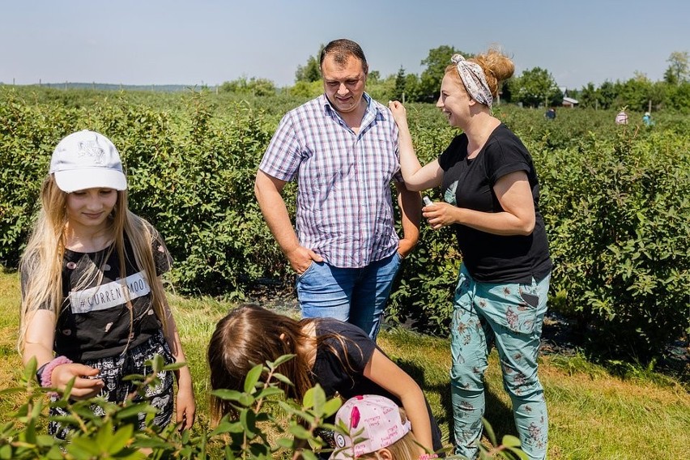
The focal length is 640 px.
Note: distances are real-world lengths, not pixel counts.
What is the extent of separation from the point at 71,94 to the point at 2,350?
1523 inches

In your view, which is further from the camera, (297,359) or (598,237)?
(598,237)

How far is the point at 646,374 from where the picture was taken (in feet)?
13.0

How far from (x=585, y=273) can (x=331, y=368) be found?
2500mm

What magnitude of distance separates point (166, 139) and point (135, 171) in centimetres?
38

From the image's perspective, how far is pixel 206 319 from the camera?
478 centimetres

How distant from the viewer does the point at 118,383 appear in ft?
7.19

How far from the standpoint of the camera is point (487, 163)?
243 centimetres

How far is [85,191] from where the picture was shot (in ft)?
6.72

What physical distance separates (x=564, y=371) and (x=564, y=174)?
1290 mm

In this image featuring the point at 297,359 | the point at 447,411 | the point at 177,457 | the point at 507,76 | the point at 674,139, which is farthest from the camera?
the point at 674,139

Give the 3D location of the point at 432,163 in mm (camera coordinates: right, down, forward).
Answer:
(386, -294, 2807)

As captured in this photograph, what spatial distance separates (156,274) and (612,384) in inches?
116

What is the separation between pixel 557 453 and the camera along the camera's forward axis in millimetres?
3154

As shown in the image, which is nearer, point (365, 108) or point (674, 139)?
point (365, 108)

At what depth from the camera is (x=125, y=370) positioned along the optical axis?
2184 mm

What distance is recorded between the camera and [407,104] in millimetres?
27625

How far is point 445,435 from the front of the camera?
334cm

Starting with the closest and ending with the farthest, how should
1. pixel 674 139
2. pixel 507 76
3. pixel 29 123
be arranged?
pixel 507 76 < pixel 29 123 < pixel 674 139

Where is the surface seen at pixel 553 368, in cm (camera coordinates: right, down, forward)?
(136, 91, 417)

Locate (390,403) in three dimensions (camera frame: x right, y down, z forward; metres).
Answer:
(0.15, 0.57, 2.10)

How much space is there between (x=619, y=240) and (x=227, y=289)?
3.31 metres

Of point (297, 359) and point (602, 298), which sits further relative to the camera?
point (602, 298)
